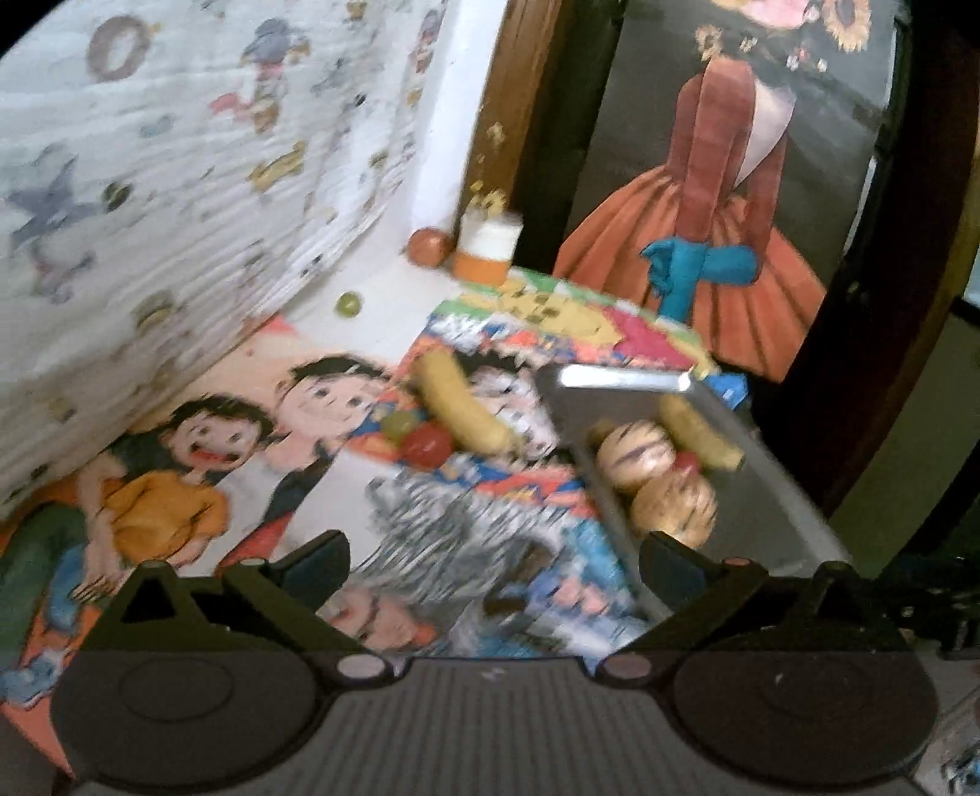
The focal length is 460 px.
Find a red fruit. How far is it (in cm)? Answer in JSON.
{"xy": [426, 444], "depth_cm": 27.0}
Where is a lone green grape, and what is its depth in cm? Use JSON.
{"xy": [350, 304], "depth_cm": 43.9}
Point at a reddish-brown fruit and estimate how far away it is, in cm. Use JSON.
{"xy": [429, 245], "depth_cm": 60.7}
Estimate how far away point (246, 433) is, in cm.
26.4
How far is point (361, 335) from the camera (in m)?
0.42
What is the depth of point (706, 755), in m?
0.04
